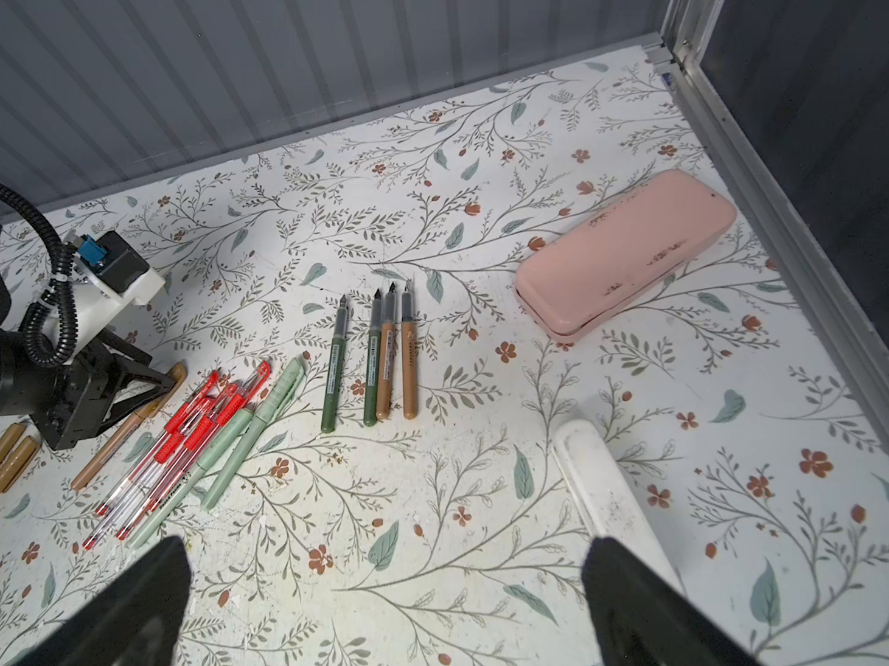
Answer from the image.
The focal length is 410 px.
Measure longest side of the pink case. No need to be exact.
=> 168 mm
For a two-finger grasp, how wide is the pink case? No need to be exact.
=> 71 mm
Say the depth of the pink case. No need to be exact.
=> 317 mm
